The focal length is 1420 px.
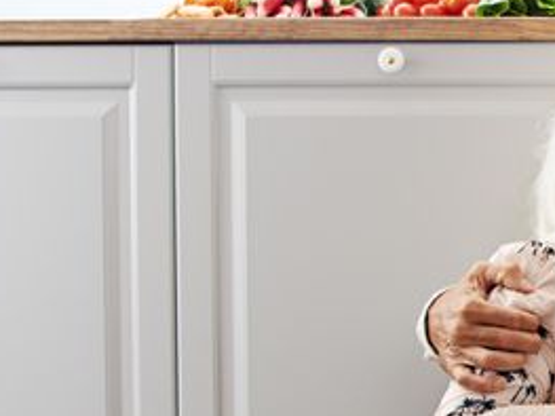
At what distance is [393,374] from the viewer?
6.66 ft

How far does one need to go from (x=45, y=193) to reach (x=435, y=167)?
22.3 inches

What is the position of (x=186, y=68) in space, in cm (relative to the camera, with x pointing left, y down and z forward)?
(13, -20, 208)

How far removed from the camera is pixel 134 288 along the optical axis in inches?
83.0

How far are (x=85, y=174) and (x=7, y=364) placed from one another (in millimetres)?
297

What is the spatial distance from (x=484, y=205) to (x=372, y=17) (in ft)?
1.05

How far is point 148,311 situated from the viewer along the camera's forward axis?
2101 millimetres

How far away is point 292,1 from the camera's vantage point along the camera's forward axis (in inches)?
85.7

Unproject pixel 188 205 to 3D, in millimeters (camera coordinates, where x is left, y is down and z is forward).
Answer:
(122, -4, 2078)

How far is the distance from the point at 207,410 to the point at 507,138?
0.58 m

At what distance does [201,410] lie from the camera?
2086mm

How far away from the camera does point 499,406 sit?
56.3 inches

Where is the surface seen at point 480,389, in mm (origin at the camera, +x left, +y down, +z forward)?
(-207, 186, 1442)

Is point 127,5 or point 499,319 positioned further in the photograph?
point 127,5

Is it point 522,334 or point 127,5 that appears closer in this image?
point 522,334

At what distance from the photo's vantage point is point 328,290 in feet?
6.70

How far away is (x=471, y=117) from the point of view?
1997 millimetres

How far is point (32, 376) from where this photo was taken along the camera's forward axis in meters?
2.14

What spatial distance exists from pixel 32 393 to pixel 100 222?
266 mm

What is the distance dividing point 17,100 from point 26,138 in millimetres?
58
